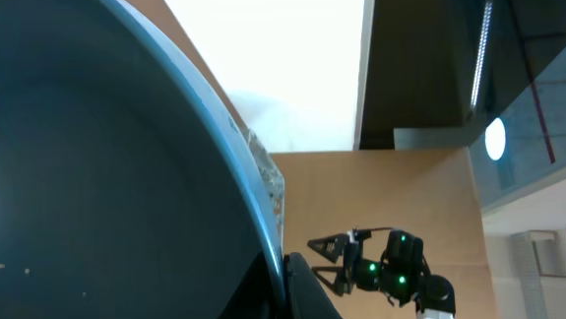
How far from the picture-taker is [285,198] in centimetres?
124.1

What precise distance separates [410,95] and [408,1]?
1.764ft

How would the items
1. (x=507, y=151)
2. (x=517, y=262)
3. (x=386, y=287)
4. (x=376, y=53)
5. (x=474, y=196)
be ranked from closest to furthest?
1. (x=386, y=287)
2. (x=474, y=196)
3. (x=376, y=53)
4. (x=507, y=151)
5. (x=517, y=262)

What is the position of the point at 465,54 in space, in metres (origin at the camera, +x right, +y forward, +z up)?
(0.823, 1.449, 0.475)

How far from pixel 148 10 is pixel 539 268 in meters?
3.318

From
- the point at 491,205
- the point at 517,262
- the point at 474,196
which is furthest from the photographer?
the point at 517,262

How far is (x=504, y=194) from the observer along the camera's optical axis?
2165 mm

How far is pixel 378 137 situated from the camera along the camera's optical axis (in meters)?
1.499

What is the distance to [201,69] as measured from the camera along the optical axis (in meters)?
0.723

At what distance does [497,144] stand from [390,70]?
3.794ft

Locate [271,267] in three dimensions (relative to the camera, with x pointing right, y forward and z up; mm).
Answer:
(-3, 73, -25)

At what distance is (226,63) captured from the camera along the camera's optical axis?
2.441 feet

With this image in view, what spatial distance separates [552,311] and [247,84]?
3.008m

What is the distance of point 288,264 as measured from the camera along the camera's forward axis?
0.266ft

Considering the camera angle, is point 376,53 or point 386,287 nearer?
point 386,287

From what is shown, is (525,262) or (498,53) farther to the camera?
(525,262)

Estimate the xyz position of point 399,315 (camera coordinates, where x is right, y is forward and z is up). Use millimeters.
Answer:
(376, 1046, -506)

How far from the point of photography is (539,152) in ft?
5.840

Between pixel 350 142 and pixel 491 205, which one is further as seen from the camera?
pixel 491 205

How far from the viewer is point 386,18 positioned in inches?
49.12

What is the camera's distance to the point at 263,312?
61mm

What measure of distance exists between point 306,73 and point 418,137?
1103 mm

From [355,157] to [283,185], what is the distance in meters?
0.315
